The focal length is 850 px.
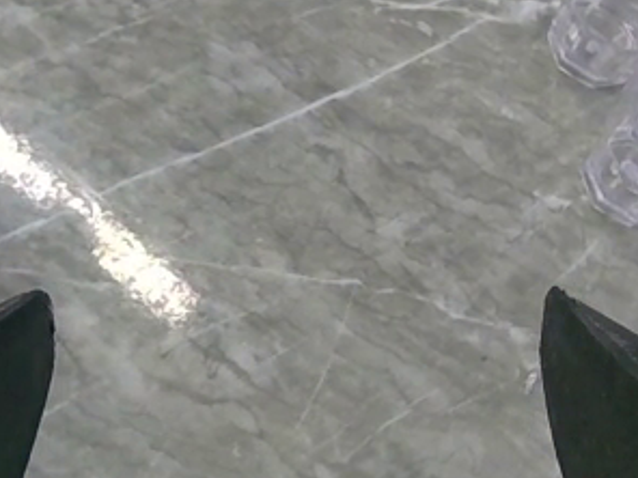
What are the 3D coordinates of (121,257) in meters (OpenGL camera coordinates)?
(-0.084, -0.008, -0.363)

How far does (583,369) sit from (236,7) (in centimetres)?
32.1

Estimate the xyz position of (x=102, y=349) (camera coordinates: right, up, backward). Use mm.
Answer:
(-89, -45, -349)

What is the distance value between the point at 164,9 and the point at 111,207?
4.07 inches

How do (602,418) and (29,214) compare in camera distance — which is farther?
(29,214)

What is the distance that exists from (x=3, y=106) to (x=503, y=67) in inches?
9.25

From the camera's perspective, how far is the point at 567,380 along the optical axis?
131 millimetres

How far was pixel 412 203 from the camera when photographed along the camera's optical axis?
38.3cm

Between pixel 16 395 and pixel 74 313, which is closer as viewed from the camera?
pixel 16 395

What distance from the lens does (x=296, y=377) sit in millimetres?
353

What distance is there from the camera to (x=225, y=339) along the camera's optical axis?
1.167 feet

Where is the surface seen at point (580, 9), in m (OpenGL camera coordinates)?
(0.132, 0.116, -0.423)

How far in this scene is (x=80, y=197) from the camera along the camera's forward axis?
369 mm

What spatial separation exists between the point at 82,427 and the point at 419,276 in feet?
0.502

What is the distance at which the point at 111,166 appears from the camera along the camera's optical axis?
0.375 meters

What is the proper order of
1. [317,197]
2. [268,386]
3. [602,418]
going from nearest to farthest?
[602,418]
[268,386]
[317,197]

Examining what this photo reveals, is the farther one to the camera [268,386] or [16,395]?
[268,386]

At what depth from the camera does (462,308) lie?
36.9 cm

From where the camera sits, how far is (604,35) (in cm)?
41.9

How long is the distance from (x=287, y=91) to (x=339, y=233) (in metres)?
0.073

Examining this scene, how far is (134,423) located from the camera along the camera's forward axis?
0.341 meters

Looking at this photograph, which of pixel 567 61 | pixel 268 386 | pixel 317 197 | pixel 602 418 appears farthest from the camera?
pixel 567 61

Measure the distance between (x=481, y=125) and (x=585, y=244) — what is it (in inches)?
2.85
